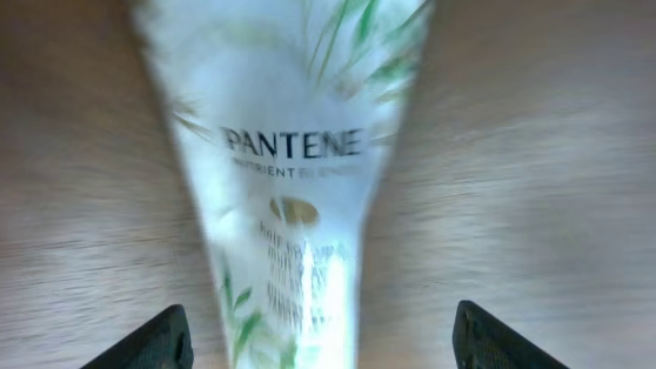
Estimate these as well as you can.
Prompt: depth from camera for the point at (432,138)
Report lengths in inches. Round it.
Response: Roughly 6 inches.

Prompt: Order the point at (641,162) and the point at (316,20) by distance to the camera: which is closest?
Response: The point at (316,20).

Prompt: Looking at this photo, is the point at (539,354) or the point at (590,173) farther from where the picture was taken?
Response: The point at (590,173).

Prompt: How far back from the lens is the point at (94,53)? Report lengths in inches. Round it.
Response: Roughly 4 inches.

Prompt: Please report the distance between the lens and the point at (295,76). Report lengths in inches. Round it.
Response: Roughly 4 inches.

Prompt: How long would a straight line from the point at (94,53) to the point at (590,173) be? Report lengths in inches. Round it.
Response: Roughly 8 inches.

